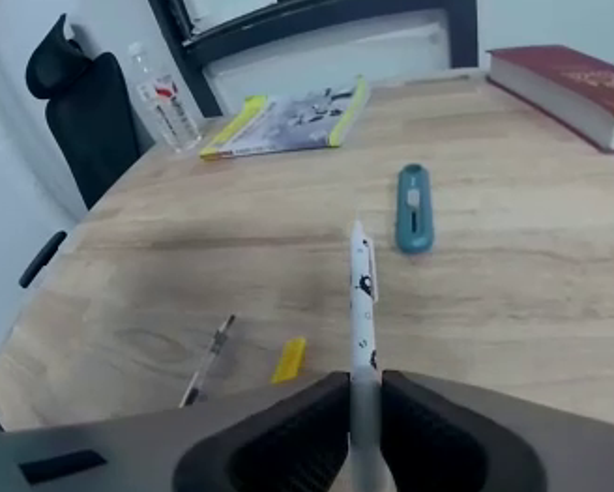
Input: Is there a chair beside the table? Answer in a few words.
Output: Yes, a black one.
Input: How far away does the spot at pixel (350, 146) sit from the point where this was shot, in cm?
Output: 35.1 cm
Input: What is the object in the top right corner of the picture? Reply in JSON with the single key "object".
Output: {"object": "thick book with a dark red cover"}
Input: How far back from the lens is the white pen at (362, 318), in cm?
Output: 12.4 cm
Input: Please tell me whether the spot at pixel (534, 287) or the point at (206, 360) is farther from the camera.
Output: the point at (206, 360)
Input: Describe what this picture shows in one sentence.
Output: A gripper holds a white pen with dark markings above a wooden table that has a few small items, a magazine, a thick red book and a plastic bottle on it.
